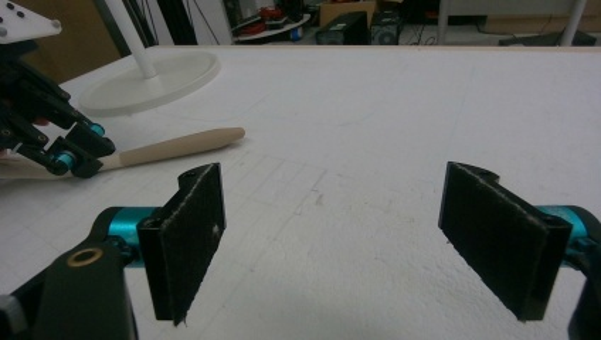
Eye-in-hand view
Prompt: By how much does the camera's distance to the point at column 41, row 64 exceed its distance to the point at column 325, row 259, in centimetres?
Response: 125.6 centimetres.

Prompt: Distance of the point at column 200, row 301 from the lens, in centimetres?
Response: 16.5 centimetres.

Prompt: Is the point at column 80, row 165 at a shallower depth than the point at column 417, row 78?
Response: Yes.

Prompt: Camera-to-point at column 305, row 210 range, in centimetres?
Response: 20.5 centimetres.

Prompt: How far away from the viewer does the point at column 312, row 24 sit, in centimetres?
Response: 304.4 centimetres.

